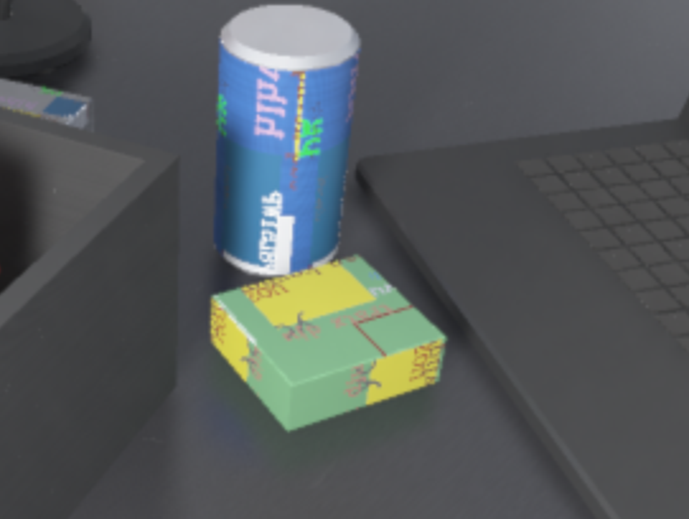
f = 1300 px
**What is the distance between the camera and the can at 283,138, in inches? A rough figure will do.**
25 in

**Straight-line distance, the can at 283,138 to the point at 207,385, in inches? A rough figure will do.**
5 in

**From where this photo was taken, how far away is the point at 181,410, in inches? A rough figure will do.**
23 in

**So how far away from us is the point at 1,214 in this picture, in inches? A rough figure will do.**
22 in

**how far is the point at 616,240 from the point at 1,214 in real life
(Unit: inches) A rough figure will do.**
13 in

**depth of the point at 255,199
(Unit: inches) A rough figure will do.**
25 in

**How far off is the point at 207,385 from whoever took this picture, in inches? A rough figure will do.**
23 in

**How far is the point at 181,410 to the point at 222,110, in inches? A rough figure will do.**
6 in

